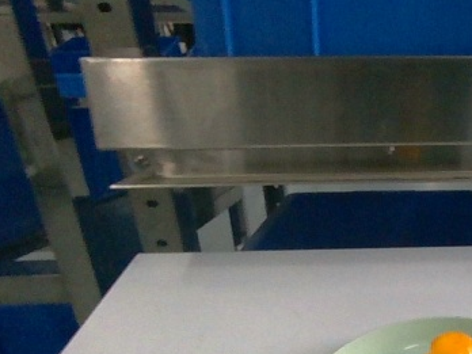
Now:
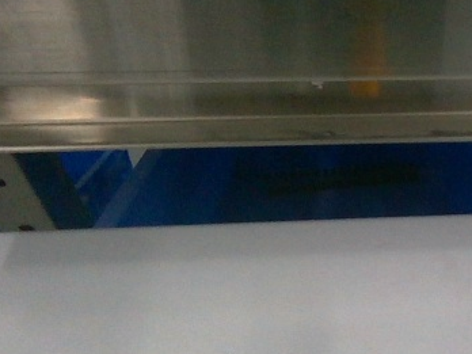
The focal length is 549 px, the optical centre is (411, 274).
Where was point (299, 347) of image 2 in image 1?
[376, 300]
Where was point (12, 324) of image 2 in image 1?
[196, 290]
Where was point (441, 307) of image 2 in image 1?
[467, 282]
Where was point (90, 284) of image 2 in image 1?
[241, 272]
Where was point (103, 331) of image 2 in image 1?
[253, 293]
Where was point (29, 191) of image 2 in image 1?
[180, 244]
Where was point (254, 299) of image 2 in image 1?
[346, 278]
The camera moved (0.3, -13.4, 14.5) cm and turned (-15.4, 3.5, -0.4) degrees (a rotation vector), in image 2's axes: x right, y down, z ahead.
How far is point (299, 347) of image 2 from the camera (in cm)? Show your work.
Same point in image 1: (376, 300)
Lens distortion: small
Without the rotation = (376, 300) rotated by (15.4, -3.5, 0.4) degrees = (341, 150)
Disparity in y = 150 - 347 = -197 px
Pixels from centre = 150 - 274 = -124 px
Depth = (focal length * move down - pixels from centre * move ahead) / disparity = (549 * (-13.4) - (-124) * 14.5) / (-197) = (-7356.6 - (-1798)) / (-197) = -5558.6 / (-197) = 28.2 cm
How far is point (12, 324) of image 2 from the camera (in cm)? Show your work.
Same point in image 1: (196, 290)
Lens distortion: small
Without the rotation = (196, 290) rotated by (15.4, -3.5, 0.4) degrees = (149, 136)
Disparity in y = 136 - 324 = -188 px
Pixels from centre = 136 - 274 = -138 px
Depth = (focal length * move down - pixels from centre * move ahead) / disparity = (549 * (-13.4) - (-138) * 14.5) / (-188) = (-7356.6 - (-2001)) / (-188) = -5355.6 / (-188) = 28.5 cm
